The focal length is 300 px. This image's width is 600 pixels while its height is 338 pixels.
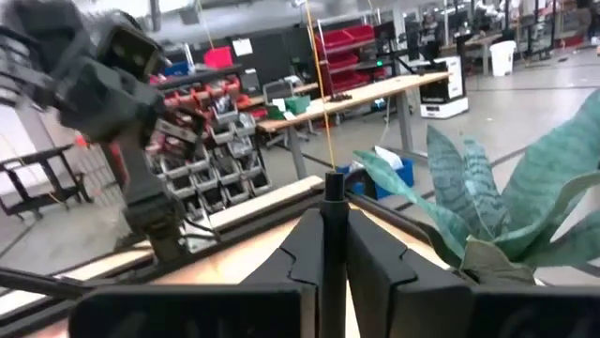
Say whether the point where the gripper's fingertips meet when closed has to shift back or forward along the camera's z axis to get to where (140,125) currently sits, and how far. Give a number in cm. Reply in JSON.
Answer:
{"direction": "forward", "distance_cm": 13.2}

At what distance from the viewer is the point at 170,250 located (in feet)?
1.804

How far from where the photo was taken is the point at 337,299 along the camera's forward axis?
98 mm

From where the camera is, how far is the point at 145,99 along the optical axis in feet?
0.836

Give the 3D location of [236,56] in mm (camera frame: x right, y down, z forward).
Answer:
(-948, -1676, 4445)

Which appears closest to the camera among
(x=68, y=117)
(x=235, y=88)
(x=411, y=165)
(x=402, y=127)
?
(x=68, y=117)

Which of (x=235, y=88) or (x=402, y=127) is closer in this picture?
(x=235, y=88)

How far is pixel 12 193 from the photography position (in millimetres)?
3821

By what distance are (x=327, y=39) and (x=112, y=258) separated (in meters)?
4.629

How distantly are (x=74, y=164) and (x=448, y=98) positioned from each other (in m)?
4.978

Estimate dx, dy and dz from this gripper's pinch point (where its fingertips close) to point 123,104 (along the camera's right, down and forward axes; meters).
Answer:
(-0.145, -0.068, 0.118)

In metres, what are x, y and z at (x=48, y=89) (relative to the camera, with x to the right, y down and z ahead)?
(-0.202, -0.065, 0.240)

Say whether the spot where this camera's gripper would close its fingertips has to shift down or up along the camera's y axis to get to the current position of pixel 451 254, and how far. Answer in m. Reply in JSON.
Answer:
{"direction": "down", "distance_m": 0.048}

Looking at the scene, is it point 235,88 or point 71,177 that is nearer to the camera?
point 235,88

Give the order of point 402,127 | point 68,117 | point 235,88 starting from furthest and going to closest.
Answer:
1. point 402,127
2. point 235,88
3. point 68,117

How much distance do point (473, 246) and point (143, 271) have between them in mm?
538

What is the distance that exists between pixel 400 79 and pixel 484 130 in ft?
3.787

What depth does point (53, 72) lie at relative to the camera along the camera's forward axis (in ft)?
0.809

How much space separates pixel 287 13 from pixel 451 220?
512.1cm

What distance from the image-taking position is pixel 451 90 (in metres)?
3.881

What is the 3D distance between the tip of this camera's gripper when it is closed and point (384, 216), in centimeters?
45.6

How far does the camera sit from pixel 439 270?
0.207 ft

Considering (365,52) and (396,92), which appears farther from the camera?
(365,52)

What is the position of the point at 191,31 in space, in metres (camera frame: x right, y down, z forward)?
(-1.563, -1.990, 4.304)

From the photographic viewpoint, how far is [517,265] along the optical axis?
196 mm

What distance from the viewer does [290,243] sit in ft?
0.253
